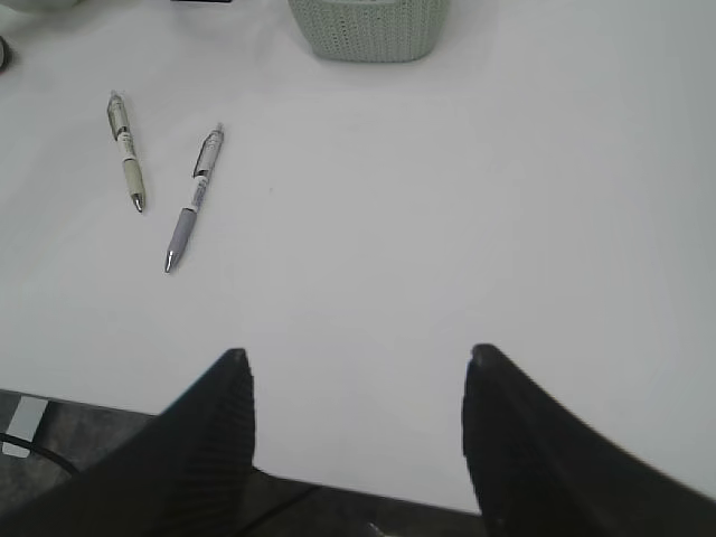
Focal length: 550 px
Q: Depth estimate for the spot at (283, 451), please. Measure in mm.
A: 362 millimeters
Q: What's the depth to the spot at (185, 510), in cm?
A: 7.6 centimeters
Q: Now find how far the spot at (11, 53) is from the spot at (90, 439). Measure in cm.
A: 83.7 centimeters
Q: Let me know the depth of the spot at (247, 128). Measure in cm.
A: 50.0 centimeters
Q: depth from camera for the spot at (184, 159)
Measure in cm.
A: 48.9 centimeters
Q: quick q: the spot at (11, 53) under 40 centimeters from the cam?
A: no
